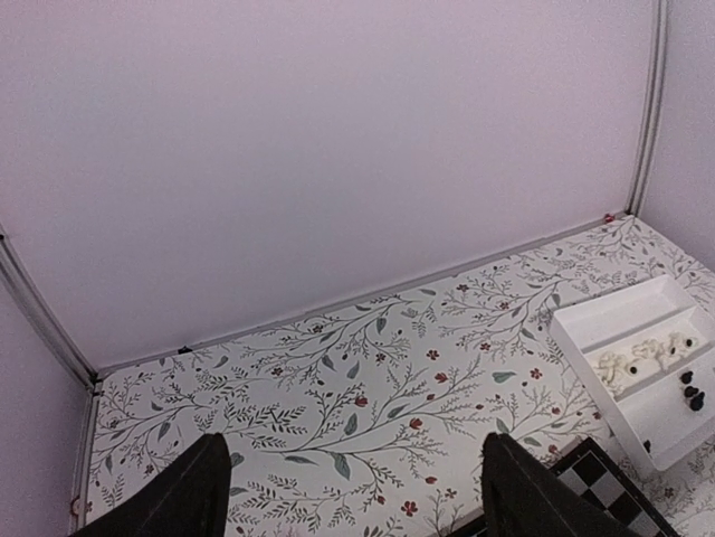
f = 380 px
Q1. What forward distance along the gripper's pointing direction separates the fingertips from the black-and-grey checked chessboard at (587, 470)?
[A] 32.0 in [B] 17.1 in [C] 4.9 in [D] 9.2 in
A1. [C]

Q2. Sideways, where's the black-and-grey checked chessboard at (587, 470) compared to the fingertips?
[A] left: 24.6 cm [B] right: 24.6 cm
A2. [B]

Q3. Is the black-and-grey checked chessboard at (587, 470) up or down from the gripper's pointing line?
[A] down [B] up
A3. [A]

